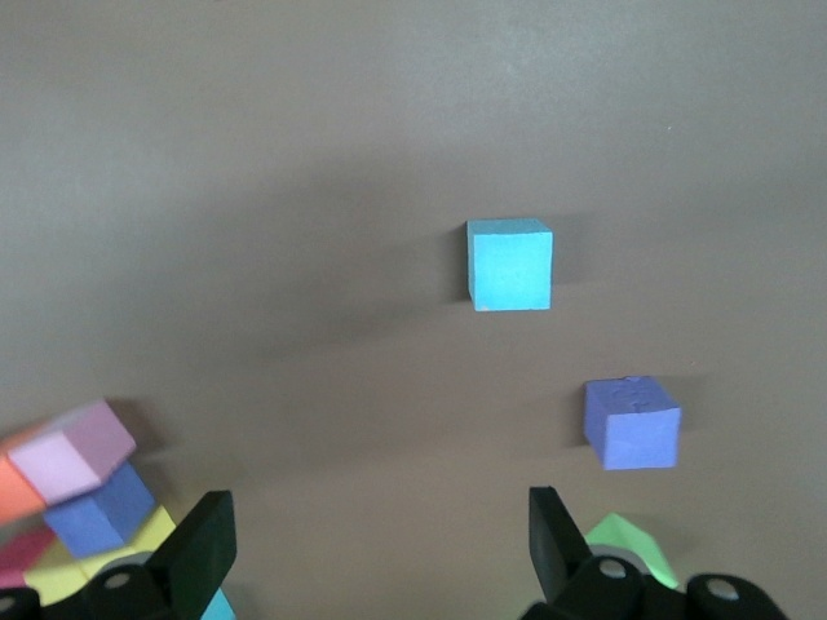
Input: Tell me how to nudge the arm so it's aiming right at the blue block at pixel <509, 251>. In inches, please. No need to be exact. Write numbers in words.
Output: three inches right, then three inches up
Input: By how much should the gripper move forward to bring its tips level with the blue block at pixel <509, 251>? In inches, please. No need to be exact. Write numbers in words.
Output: eight inches
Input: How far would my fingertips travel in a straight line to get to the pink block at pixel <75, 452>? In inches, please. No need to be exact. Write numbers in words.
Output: sixteen inches
